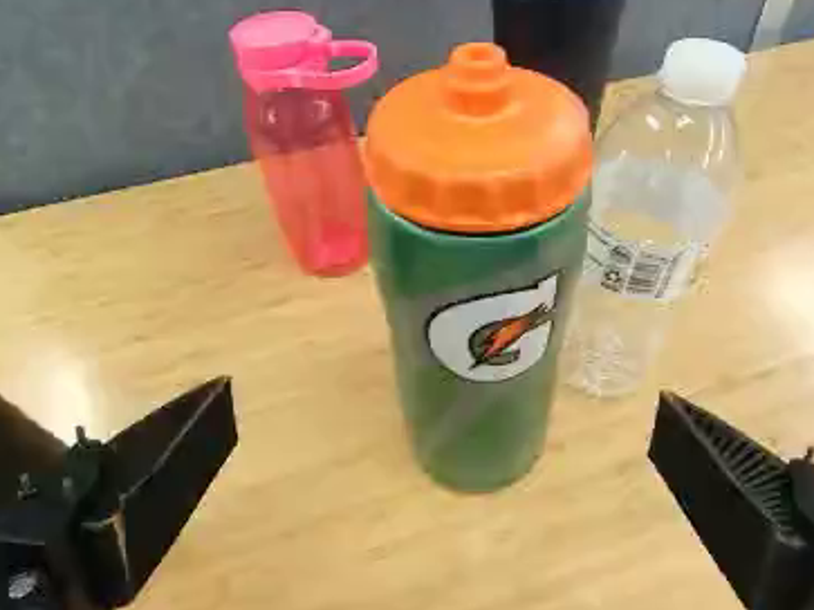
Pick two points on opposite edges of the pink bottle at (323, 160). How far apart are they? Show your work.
Actual size ~ 16.9 cm
Edge pixels: (297, 11), (344, 273)
Size in pixels = sqrt((344 - 297)**2 + (273 - 11)**2) = 266 px
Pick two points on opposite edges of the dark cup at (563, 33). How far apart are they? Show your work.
Actual size ~ 8.0 cm
Edge pixels: (493, 17), (615, 45)
Size in pixels = sqrt((615 - 493)**2 + (45 - 17)**2) = 125 px
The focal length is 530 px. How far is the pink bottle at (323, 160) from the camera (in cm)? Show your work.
Depth = focal length * actual size / size in pixels = 530 * 16.9 / 266 = 33.7 cm
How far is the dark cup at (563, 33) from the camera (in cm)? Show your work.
Depth = focal length * actual size / size in pixels = 530 * 8.0 / 125 = 33.9 cm
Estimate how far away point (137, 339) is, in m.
0.356
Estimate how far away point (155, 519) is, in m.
0.133
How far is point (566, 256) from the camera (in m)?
0.164
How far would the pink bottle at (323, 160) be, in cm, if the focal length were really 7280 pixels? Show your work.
Depth = focal length * actual size / size in pixels = 7280 * 16.9 / 266 = 462.5 cm
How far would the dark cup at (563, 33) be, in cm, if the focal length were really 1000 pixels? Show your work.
Depth = focal length * actual size / size in pixels = 1000 * 8.0 / 125 = 64.0 cm
